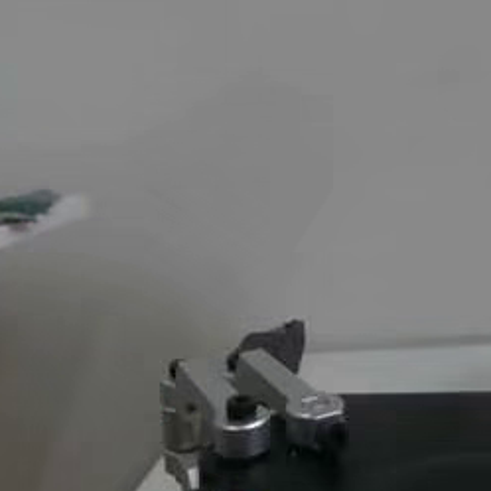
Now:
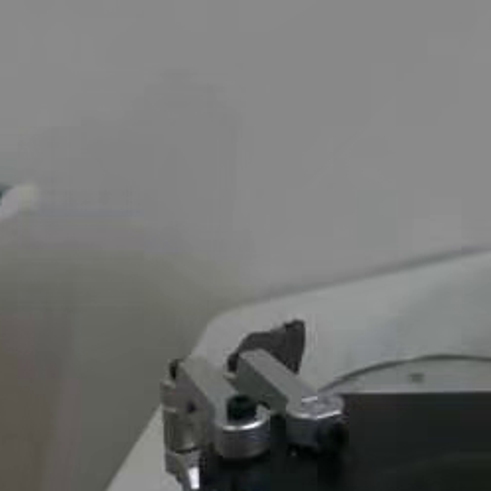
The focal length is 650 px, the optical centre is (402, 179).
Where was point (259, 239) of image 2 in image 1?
[294, 290]
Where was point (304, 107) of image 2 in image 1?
[362, 164]
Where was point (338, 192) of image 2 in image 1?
[382, 255]
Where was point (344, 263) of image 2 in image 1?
[375, 329]
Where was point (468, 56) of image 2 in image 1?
out of view
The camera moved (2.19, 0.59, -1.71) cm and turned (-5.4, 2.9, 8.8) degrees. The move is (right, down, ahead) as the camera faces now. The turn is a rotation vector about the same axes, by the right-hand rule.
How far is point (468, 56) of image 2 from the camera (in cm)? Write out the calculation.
Match in image 1: out of view, so can't triangulate
Depth: about 67.9 cm
